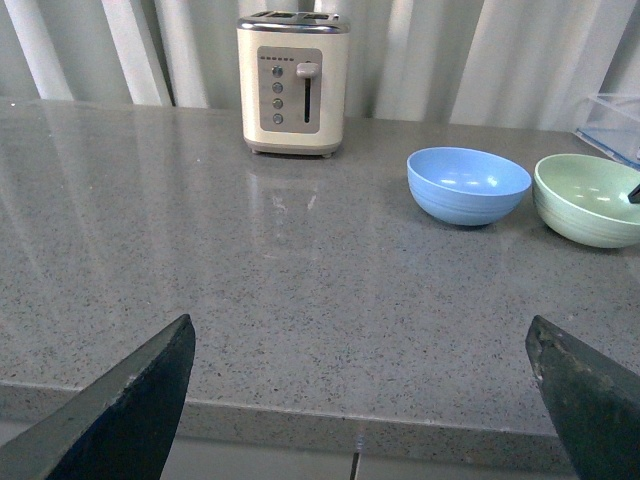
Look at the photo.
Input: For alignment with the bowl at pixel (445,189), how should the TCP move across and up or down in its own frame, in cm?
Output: right by 11.5 centimeters / down by 7.9 centimeters
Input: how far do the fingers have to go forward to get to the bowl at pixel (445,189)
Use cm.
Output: ~29.0 centimeters
